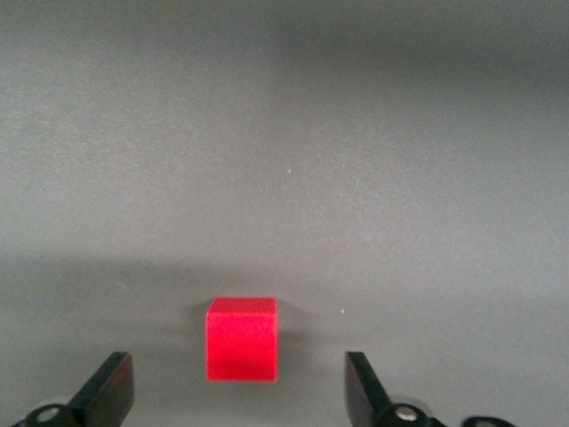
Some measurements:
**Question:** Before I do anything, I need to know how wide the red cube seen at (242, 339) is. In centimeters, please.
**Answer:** Approximately 3.6 cm.

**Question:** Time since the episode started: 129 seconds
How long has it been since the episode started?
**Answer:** 129 seconds

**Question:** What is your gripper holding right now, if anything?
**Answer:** My gripper isn't holding anything; its fingers are open and apart.

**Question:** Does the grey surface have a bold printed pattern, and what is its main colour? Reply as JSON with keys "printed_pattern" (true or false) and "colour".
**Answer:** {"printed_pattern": false, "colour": "grey"}

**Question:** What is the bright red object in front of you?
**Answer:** It is a plain red cube.

